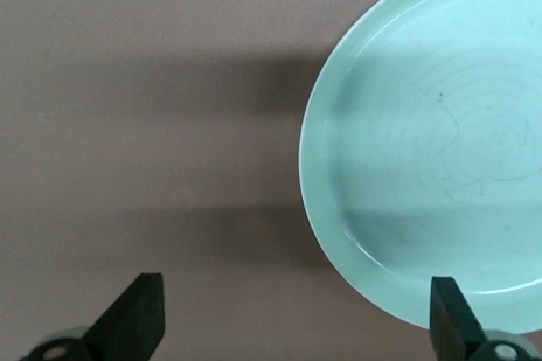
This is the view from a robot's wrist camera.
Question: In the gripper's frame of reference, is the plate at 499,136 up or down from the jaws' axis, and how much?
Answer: The plate at 499,136 is 4.7 cm up.

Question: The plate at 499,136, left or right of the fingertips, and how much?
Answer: 9.4 cm right.

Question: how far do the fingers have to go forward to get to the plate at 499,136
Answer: Around 5.9 cm to go.

